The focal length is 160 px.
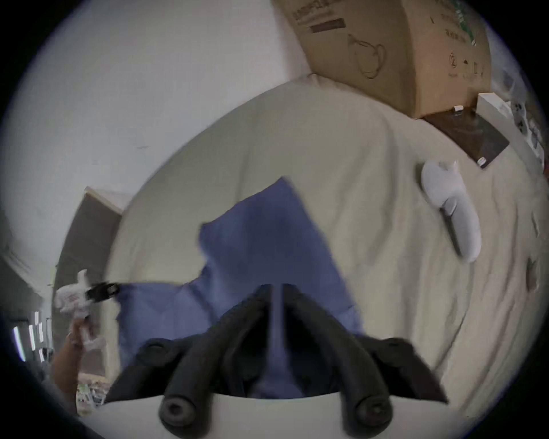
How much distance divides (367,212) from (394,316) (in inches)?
4.91

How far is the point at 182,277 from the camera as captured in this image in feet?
0.839

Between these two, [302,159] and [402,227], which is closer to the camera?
[402,227]

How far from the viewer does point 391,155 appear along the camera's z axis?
19.6 centimetres

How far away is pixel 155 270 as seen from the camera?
0.306m

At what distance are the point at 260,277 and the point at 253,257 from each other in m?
0.031

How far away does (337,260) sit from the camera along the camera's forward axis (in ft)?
0.556

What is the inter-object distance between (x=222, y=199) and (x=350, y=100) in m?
0.392

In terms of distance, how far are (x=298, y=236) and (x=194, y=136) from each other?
0.782 metres

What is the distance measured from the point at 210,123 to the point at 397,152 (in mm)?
784

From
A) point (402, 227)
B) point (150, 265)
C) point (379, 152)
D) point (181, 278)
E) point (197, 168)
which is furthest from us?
point (197, 168)

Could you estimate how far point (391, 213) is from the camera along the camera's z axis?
164 mm

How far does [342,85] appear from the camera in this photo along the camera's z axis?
1.200 ft

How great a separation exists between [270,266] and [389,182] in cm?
19.6

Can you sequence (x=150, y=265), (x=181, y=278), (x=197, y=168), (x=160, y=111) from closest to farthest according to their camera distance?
1. (x=181, y=278)
2. (x=150, y=265)
3. (x=197, y=168)
4. (x=160, y=111)

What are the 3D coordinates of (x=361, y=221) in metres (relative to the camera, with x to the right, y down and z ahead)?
(0.105, 0.002, 0.177)

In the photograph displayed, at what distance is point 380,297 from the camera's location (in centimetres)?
13.1

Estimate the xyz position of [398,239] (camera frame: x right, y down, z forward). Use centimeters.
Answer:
(14.0, 2.2, 14.8)

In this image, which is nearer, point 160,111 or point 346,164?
point 346,164

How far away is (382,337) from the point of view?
0.360 ft

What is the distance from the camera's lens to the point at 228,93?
57.1cm

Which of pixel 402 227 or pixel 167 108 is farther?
pixel 167 108

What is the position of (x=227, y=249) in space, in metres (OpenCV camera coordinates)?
(-0.072, 0.045, 0.240)
